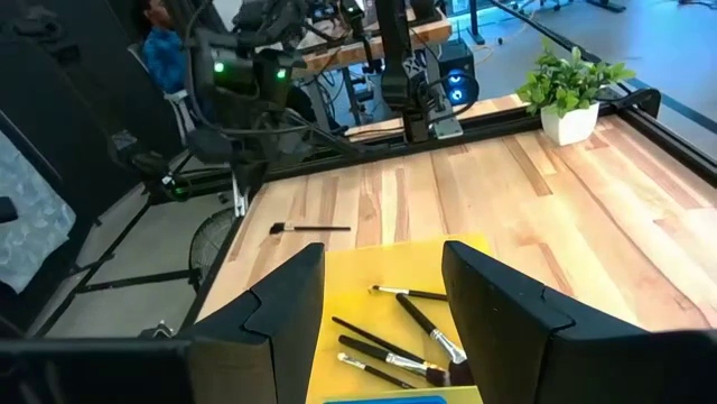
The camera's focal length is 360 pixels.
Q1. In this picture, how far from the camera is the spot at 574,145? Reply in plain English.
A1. Somewhere near 0.63 m.

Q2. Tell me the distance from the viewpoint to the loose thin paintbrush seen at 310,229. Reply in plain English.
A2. Close to 0.63 m.

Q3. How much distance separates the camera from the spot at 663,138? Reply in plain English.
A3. 0.57 m from the camera.

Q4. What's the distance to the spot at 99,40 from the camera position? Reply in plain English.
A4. Maybe 2.69 m.

